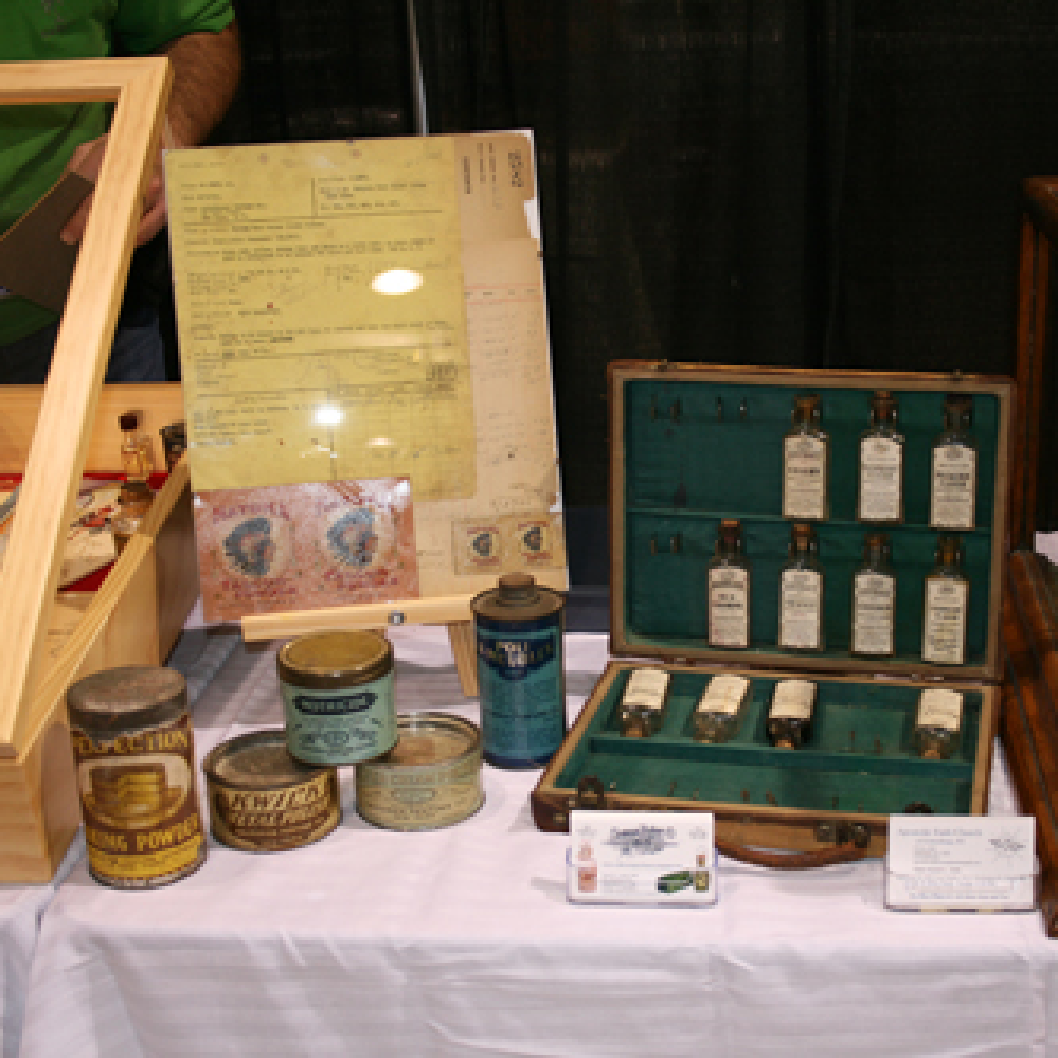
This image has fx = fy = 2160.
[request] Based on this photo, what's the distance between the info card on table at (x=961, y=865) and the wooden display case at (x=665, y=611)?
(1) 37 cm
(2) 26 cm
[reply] (1)
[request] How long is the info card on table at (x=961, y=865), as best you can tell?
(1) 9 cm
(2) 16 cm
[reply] (1)
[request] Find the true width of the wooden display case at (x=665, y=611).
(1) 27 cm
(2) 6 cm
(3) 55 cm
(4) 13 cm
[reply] (1)
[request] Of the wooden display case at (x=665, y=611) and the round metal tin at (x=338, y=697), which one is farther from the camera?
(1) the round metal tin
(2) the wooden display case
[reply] (2)
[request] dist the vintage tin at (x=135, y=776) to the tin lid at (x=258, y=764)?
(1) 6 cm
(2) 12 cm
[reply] (2)
